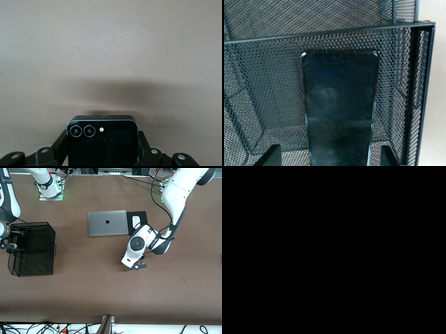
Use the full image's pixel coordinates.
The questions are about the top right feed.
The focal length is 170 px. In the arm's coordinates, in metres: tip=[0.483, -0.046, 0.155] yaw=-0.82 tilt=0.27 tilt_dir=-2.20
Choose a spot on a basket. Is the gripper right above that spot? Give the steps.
Basket: at (334, 32)
Spot straight below the gripper: (332, 135)
Gap right in the picture ≈ 0.005 m
Gap up in the picture ≈ 0.108 m
Picture right, in the arm's axes = (cos(yaw), sin(yaw)) = (cos(-0.82), sin(-0.82)) = (0.682, -0.731)
Picture up, in the arm's axes = (-sin(yaw), cos(yaw)) = (0.731, 0.682)
Move = gap right × picture right + gap up × picture up = 0.005 × (0.682, -0.731) + 0.108 × (0.731, 0.682) = (0.082, 0.070) m
Goal = tip + move = (0.483, -0.046) + (0.082, 0.070) = (0.565, 0.024) m
Distance to move = √(0.082² + 0.070²) = 0.108 m
Lined up (within 0.02 m)? 0.108 ≥ 0.02, so no
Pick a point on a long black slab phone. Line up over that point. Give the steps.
Long black slab phone: at (338, 109)
Spot straight below the gripper: (332, 135)
Gap right in the picture ≈ 0.007 m
Gap up in the picture ≈ 0.033 m
Picture right, in the arm's axes = (cos(yaw), sin(yaw)) = (cos(-0.82), sin(-0.82)) = (0.682, -0.731)
Picture up, in the arm's axes = (-sin(yaw), cos(yaw)) = (0.731, 0.682)
Move = gap right × picture right + gap up × picture up = 0.007 × (0.682, -0.731) + 0.033 × (0.731, 0.682) = (0.029, 0.017) m
Goal = tip + move = (0.483, -0.046) + (0.029, 0.017) = (0.512, -0.029) m
Distance to move = √(0.029² + 0.017²) = 0.034 m
Lined up before the move (within 0.02 m)? 0.034 ≥ 0.02, so no
